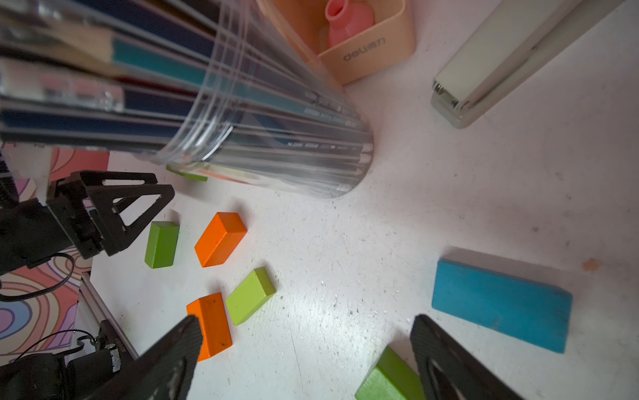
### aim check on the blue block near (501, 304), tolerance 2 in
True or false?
False.

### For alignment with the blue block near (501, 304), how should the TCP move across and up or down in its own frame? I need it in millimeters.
Right: 111 mm / down: 20 mm.

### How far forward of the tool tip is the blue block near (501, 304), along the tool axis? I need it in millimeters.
About 28 mm.

